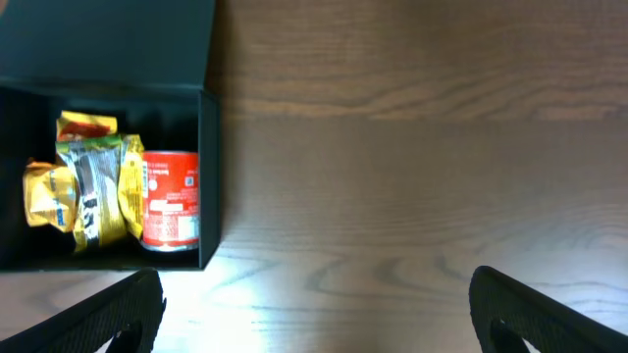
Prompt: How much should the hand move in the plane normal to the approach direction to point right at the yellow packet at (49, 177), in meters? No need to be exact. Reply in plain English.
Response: The alignment correction needed for the yellow packet at (49, 177) in the gripper's own frame is 0.26 m to the left and 0.06 m down.

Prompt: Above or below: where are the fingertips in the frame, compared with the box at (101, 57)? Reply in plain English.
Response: The fingertips appear below the box at (101, 57) in the frame.

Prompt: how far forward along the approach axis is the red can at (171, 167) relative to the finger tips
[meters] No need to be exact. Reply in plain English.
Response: For the fingertips to be even with the red can at (171, 167), the arm must advance 0.22 m.

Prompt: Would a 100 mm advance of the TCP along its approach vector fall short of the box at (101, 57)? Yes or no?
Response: yes

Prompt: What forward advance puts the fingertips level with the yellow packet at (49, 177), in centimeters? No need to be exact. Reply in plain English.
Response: Along the tool axis, the yellow packet at (49, 177) sits beyond the tool tip by 21 cm.

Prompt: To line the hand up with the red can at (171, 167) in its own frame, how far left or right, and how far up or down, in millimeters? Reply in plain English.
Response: The in-plane displacement from the gripper axis to the red can at (171, 167) amounts to 142 mm to the left and 54 mm down.

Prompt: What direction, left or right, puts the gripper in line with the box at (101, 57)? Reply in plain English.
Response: The lateral correction needed for the box at (101, 57) is to the left.

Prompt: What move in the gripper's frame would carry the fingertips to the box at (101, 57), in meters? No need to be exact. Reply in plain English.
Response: Measured from the fingertips in the end effector's frame, the box at (101, 57) lies 0.20 m to the left, 0.05 m up and 0.24 m forward.

